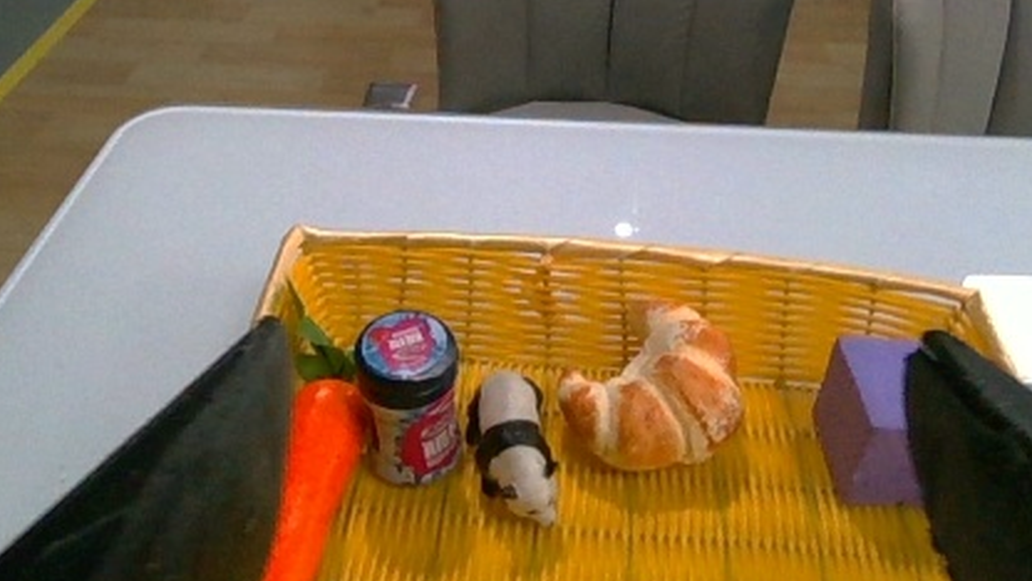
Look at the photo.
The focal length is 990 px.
Operator: From the camera's view, to catch the black-and-white toy before it topples sideways into the purple foam block near (862, 423), put the support on its right or left side? Return JSON.
Robot: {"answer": "right"}
Operator: Using only one horizontal arrow key, which one, left or right, walks a crosshair from the purple foam block near (862, 423) onto the black-and-white toy? Return JSON.
Robot: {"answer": "left"}
